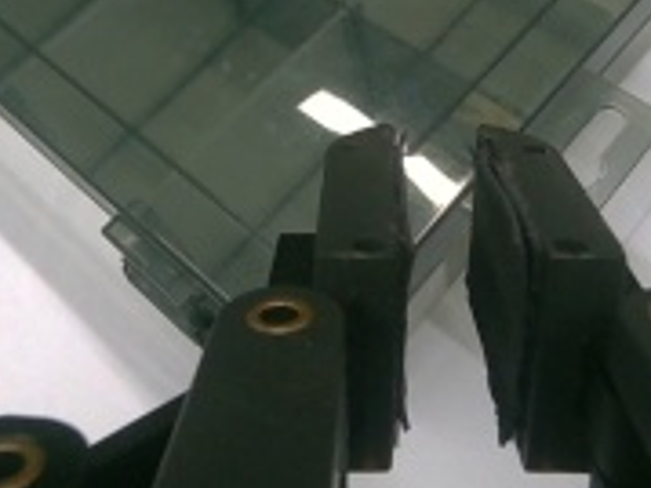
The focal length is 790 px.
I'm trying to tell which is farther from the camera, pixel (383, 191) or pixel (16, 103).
pixel (16, 103)

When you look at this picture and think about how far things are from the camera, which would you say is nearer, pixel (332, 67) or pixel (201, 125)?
pixel (332, 67)

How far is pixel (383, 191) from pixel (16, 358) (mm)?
roughly 138 mm

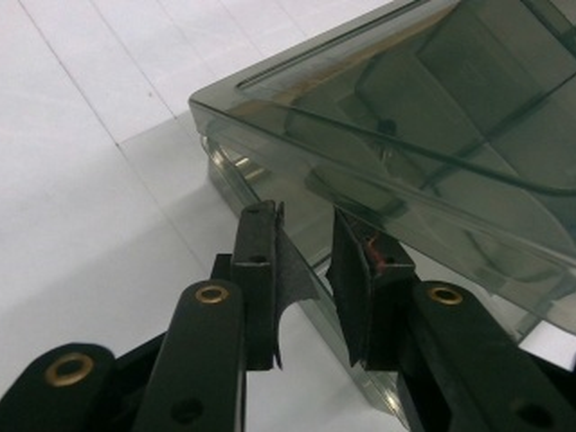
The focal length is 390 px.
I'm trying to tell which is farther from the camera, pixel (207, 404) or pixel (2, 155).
pixel (2, 155)

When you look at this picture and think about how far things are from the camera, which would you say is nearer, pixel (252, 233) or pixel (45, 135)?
pixel (252, 233)

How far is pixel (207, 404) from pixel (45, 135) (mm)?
roughly 166 mm

